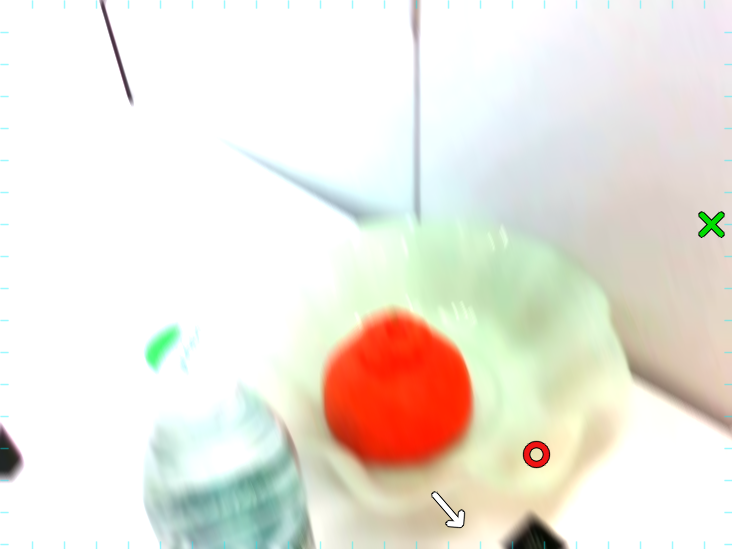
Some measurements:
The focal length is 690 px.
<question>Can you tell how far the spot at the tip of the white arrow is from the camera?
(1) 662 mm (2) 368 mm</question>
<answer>2</answer>
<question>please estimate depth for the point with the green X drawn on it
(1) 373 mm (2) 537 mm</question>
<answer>1</answer>
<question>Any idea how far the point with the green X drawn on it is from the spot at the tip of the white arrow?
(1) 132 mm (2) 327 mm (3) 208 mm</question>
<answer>3</answer>
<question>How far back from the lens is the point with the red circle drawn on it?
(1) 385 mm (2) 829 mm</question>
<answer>1</answer>
